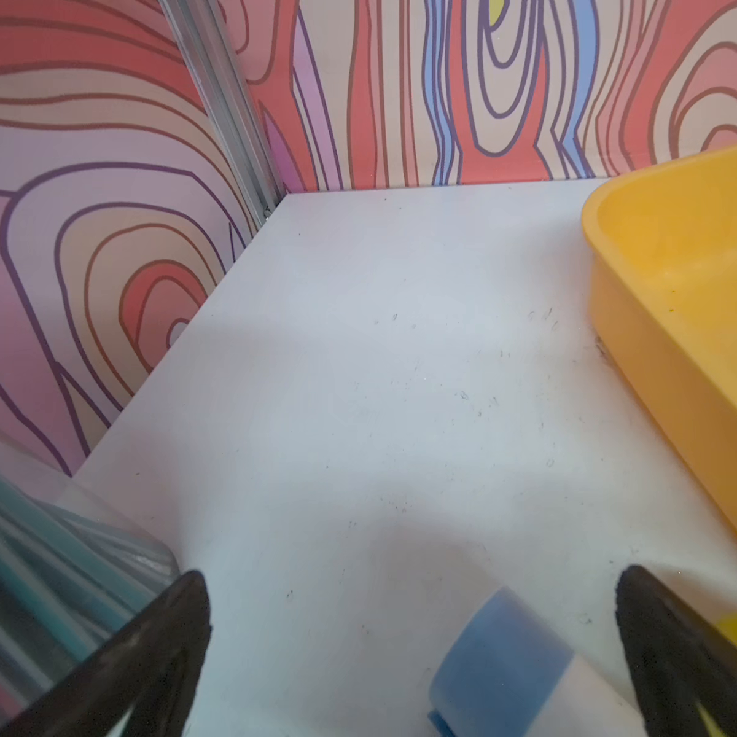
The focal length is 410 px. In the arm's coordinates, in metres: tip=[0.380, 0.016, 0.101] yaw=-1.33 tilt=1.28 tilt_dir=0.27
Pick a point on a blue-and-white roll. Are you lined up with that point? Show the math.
Blue-and-white roll: pixel (499, 651)
Where the gripper would land if lowered vertically: (430, 661)
Offset right in the image ~ 0.022 m
Offset up in the image ~ 0.000 m
Image right, in the arm's axes = (cos(yaw), sin(yaw)) = (cos(-1.33), sin(-1.33)) = (0.238, -0.971)
Image up, in the arm's axes = (-sin(yaw), cos(yaw)) = (0.971, 0.238)
Move = offset right * image right + offset up * image up = 0.022 * (0.238, -0.971) + 0.000 * (0.971, 0.238) = (0.005, -0.021) m
Target = tip + move = (0.380, 0.016) + (0.005, -0.021) = (0.385, -0.005) m
Length of the move = sqrt(0.005**2 + (-0.021)**2) = 0.022 m
Lined up (within 0.02 m)? 0.022 >= 0.02, so no
